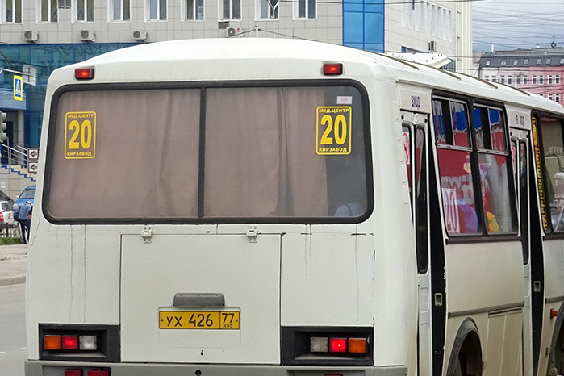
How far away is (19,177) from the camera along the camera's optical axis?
76760 millimetres

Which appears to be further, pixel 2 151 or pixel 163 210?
pixel 2 151

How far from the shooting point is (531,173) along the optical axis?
10.8 meters

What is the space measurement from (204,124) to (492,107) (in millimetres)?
2667

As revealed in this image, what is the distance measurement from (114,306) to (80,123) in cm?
115

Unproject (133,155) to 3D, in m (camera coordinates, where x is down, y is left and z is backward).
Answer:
(-0.19, 0.88, -8.27)

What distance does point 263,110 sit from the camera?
813cm

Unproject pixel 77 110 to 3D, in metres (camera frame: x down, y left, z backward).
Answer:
(-0.47, 1.23, -8.44)

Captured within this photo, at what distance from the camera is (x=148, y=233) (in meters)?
8.08

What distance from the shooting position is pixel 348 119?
8.02 m

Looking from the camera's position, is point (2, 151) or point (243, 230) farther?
point (2, 151)

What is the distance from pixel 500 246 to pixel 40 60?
72.7 meters

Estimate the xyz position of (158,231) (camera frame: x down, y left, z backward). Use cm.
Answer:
(25, 71, -809)

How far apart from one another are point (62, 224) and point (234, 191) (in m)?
1.07

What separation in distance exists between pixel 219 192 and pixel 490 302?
2.41 meters

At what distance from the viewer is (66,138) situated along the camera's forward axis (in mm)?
8456

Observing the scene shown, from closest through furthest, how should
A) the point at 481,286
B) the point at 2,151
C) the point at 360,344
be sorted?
the point at 360,344
the point at 481,286
the point at 2,151

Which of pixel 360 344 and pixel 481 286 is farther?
pixel 481 286

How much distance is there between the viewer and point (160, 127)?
8256 millimetres

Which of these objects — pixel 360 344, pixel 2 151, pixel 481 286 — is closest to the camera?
pixel 360 344

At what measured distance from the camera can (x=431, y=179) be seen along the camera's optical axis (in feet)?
28.2

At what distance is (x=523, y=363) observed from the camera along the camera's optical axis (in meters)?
10.5

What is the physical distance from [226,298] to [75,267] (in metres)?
0.96
